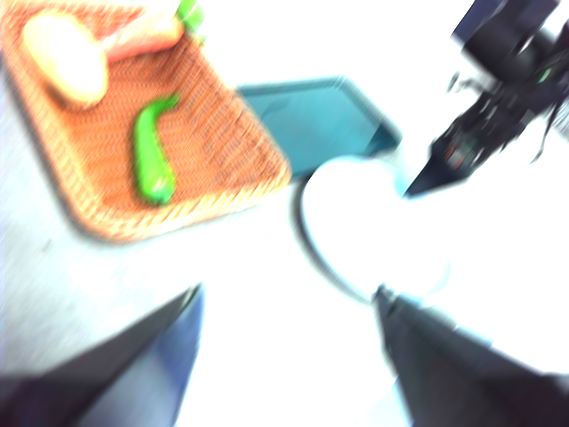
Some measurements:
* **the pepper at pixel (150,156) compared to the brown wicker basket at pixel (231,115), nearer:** pepper
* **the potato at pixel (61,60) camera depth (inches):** 14.0
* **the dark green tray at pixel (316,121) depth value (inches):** 22.3
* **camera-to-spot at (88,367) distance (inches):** 3.1
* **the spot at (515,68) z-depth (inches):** 15.8
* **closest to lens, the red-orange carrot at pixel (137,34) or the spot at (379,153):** red-orange carrot at pixel (137,34)
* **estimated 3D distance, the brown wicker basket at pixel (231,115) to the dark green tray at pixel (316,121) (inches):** 6.8
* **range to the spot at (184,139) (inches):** 17.4
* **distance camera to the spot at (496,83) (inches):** 16.5
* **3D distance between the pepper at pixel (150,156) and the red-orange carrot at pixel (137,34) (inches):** 6.4
